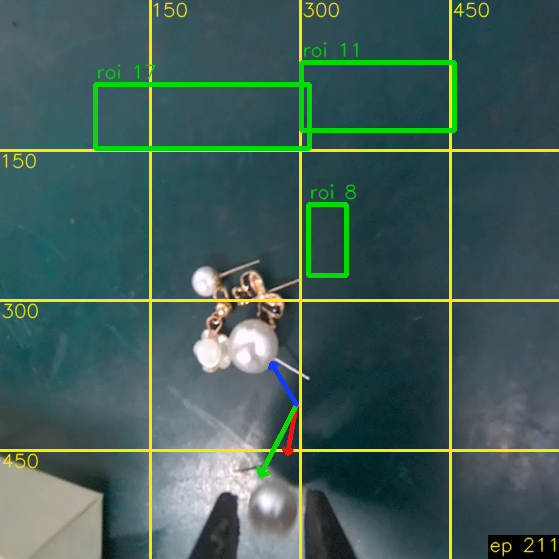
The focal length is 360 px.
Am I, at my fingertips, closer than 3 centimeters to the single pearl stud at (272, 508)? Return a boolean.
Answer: true
